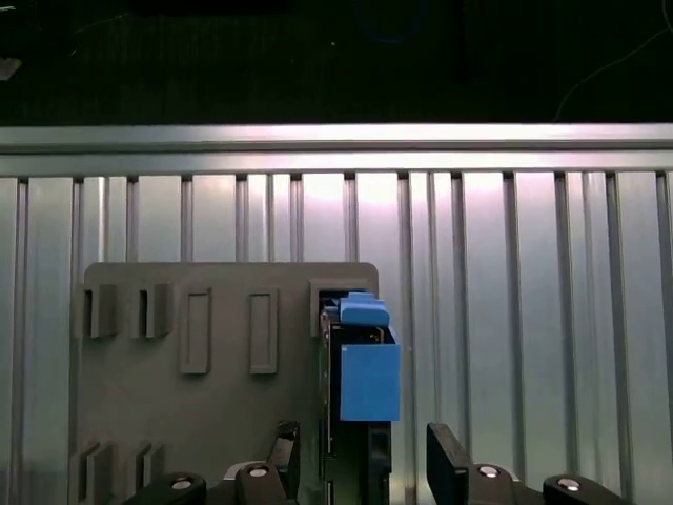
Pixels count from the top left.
point (582, 65) distance from lens (cm): 117.0
point (483, 219) distance from lens (cm): 31.0
point (442, 45) distance from lens (cm): 115.0
